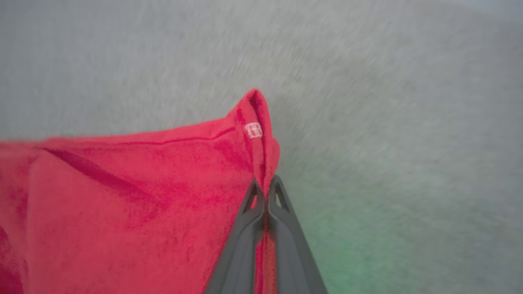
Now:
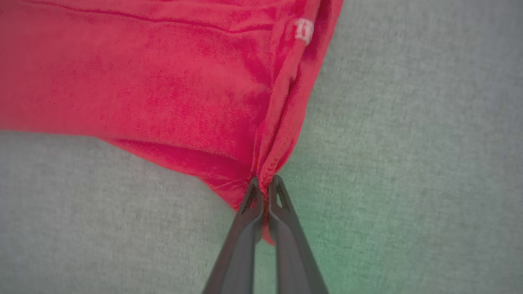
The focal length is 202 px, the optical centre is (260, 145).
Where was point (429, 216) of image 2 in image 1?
out of view
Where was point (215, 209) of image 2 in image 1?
out of view
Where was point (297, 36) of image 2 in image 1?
moved
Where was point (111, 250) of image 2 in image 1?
out of view
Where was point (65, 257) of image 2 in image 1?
out of view
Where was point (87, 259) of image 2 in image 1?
out of view
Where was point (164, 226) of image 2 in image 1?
out of view
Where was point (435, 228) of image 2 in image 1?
out of view
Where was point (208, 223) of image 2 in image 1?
out of view
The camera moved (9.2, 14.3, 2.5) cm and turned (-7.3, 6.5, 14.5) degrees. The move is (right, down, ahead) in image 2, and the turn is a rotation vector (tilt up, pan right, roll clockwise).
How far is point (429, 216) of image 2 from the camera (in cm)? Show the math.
Same point in image 1: out of view, so can't triangulate
Depth by eye ≈ 10.1 cm
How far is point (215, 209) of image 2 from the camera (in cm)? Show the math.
Same point in image 1: out of view, so can't triangulate
Depth by eye ≈ 10.5 cm
